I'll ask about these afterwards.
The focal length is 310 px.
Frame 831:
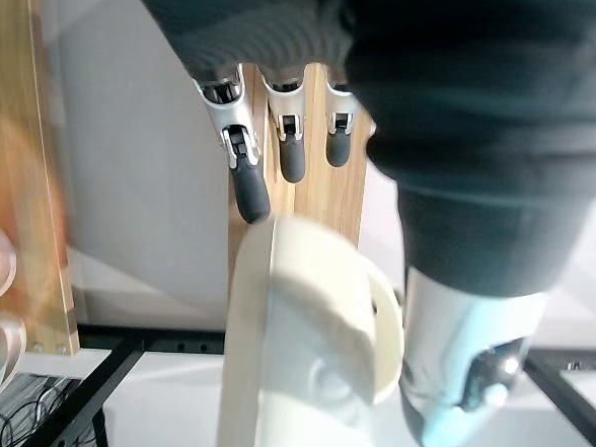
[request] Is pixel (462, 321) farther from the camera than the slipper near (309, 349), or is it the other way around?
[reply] the slipper near (309, 349)
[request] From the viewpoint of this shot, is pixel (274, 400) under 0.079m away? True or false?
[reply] false
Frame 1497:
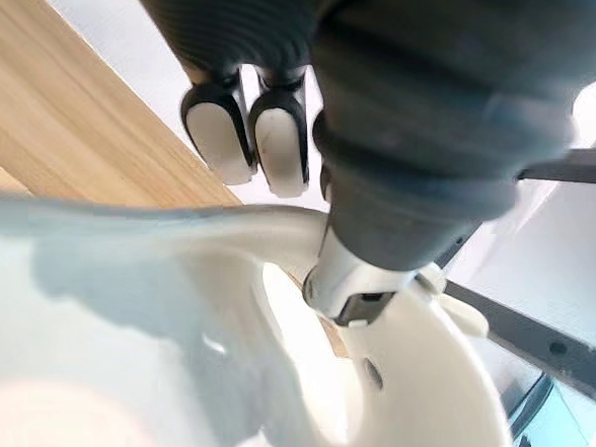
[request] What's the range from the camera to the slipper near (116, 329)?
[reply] 0.160m
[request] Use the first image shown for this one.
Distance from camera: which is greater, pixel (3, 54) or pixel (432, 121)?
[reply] pixel (3, 54)
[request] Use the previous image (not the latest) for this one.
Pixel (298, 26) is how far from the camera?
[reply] 0.066m
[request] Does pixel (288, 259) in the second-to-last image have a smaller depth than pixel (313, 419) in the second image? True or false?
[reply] true
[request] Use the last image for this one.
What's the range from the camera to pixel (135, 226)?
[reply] 0.149m
